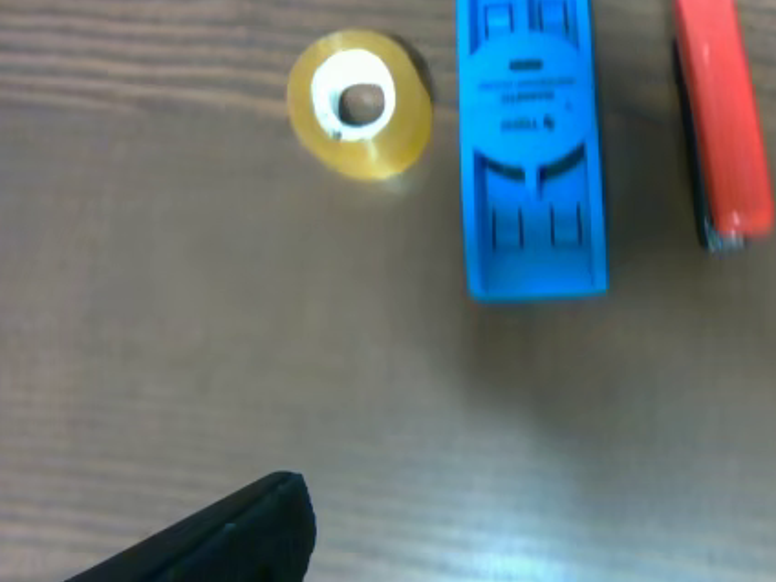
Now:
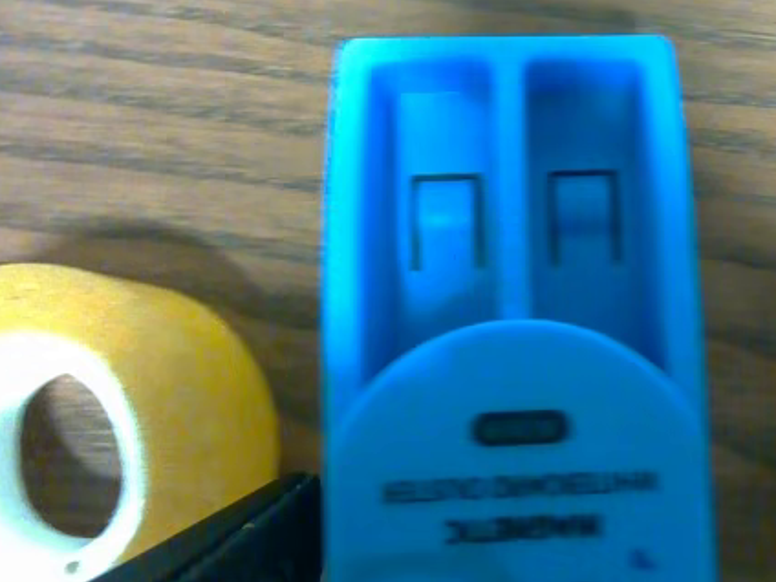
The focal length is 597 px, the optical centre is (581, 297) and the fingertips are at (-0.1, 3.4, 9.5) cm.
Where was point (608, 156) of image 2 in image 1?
out of view
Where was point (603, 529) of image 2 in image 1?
[554, 96]
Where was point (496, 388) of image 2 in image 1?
[516, 52]
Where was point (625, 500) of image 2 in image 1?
[562, 87]
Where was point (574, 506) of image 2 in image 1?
[544, 89]
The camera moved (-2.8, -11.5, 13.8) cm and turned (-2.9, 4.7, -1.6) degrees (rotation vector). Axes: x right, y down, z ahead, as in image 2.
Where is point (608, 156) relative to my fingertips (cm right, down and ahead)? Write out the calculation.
Match in image 1: out of view, so can't triangulate
Estimated depth ~ 10.0 cm
Right of the camera = (x - centre x) * depth / focal length = (608 - 581) * 10.0 / 597 = 0.5 cm
Down from the camera = (y - centre y) * depth / focal length = (156 - 297) * 10.0 / 597 = -2.4 cm
Offset = (right, down, depth) - fingertips = (0.5, -2.4, 10.0) - (-0.1, 3.4, 9.5) = (0.6, -5.8, 0.5) cm
Would closing now pinch that exact spot? no
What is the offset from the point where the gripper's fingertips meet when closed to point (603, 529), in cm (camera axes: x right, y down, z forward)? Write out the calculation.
Match in image 1: (554, 96)
Lens distortion: small
Corrected for the turn = (554, 96) rotated by (2.9, -4.7, 1.6) degrees = (510, 59)
Shift in y = 59 - 529 = -470 px
Pixels from centre = 59 - 297 = -238 px
Depth = (focal length * move down - pixels from centre * move ahead) / shift = (597 * (-11.5) - (-238) * 13.8) / (-470) = (-6865.5 - (-3284.4)) / (-470) = -3581.1 / (-470) = 7.6 cm
Right of the camera = (x - centre x) * depth / focal length = (603 - 581) * 7.6 / 597 = 0.3 cm
Down from the camera = (y - centre y) * depth / focal length = (529 - 297) * 7.6 / 597 = 3.0 cm
Offset = (right, down, depth) - fingertips = (0.3, 3.0, 7.6) - (-0.1, 3.4, 9.5) = (0.4, -0.4, -1.9) cm
Would closing now pinch that exact spot? maybe
